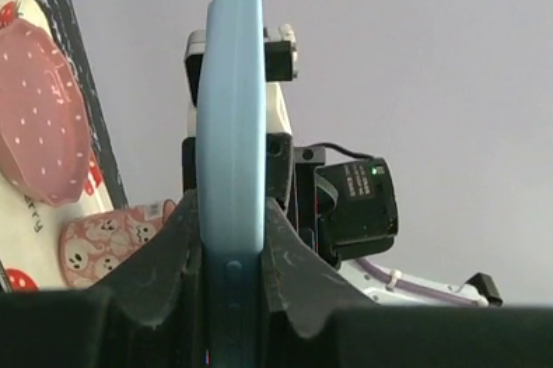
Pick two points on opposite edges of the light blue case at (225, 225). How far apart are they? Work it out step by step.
Real size ≈ 1.1 cm
Edges: (200, 225), (263, 225)
Size in the image = 263 - 200 = 63 px
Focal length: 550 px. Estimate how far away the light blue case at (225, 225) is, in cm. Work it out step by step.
Distance = focal length × real size / size in the image = 550 × 1.1 / 63 = 9.6 cm
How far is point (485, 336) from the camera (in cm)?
3.3
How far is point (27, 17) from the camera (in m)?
0.60
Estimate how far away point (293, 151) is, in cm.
28.3
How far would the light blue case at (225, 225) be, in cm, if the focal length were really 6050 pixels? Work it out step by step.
Distance = focal length × real size / size in the image = 6050 × 1.1 / 63 = 105.6 cm
